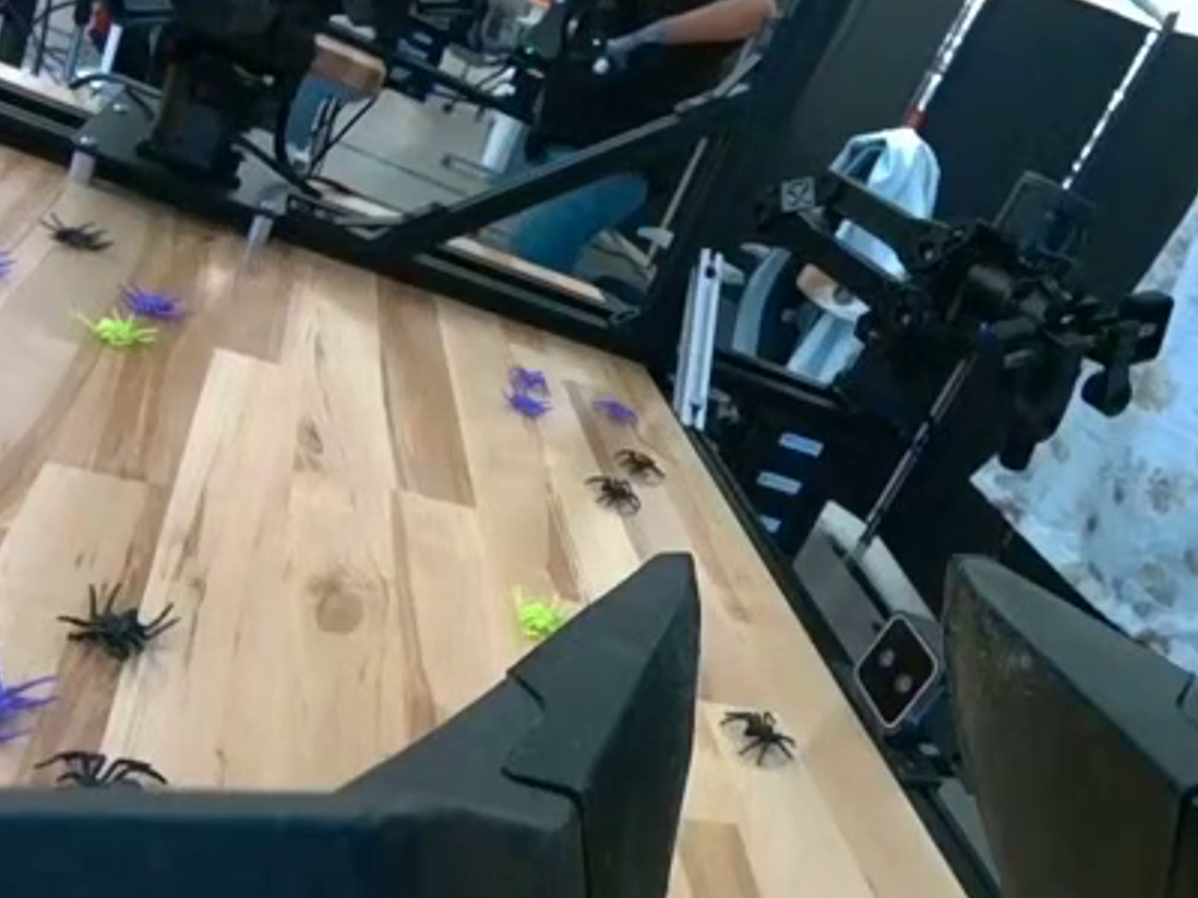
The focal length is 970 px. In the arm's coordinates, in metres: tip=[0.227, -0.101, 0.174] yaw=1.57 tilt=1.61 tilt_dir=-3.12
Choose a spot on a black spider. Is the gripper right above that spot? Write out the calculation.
Black spider: at (109, 627)
Going straight down, the gripper lands: below the image
Error right in the image ≈ -0.150 m
Error up in the image ≈ 0.181 m
Image right, in the arm's axes = (cos(yaw), sin(yaw)) = (cos(1.57), sin(1.57)) = (0.001, 1.000)
Image up, in the arm's axes = (-sin(yaw), cos(yaw)) = (-1.000, 0.001)
Move = error right × image right + error up × image up = -0.150 × (0.001, 1.000) + 0.181 × (-1.000, 0.001) = (-0.181, -0.150) m
Goal = tip + move = (0.227, -0.101) + (-0.181, -0.150) = (0.046, -0.251) m
Distance to move = √((-0.181)² + (-0.150)²) = 0.235 m
Lined up (within 0.02 m)? 0.235 ≥ 0.02, so no
